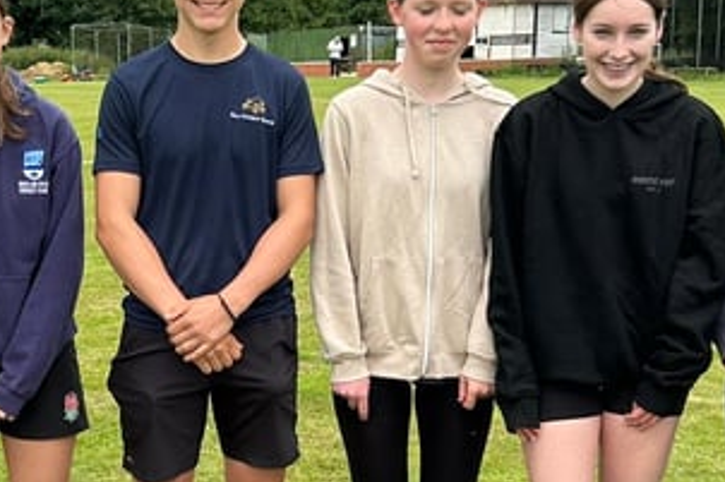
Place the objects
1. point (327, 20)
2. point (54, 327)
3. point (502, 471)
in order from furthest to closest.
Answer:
point (327, 20), point (502, 471), point (54, 327)

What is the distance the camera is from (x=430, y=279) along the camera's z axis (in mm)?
3498

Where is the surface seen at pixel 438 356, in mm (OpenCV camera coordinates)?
(205, 318, 3495)

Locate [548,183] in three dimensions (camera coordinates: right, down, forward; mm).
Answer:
(481, -145, 3420)

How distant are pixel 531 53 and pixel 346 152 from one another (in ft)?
184

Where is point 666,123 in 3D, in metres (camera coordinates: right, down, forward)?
(0.78, -0.30, 3.43)

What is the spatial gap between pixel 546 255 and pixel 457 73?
1.85 ft

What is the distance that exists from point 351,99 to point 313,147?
17 centimetres

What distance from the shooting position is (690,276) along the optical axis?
3399 millimetres

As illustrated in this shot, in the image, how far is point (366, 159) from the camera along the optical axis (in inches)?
139

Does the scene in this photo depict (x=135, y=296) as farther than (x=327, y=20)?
No

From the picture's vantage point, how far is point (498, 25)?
60635 millimetres

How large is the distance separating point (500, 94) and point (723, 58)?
38.4 meters

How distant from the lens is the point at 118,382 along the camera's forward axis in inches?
140

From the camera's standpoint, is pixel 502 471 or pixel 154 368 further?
pixel 502 471

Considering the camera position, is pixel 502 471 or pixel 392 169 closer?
pixel 392 169

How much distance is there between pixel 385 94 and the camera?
356cm

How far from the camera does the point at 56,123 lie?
350 cm

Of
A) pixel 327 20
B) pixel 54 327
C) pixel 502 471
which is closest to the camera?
pixel 54 327

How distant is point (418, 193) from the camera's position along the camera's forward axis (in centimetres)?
350

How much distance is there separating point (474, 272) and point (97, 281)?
296 inches

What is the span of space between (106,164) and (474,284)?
1.06 meters

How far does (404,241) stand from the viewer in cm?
351
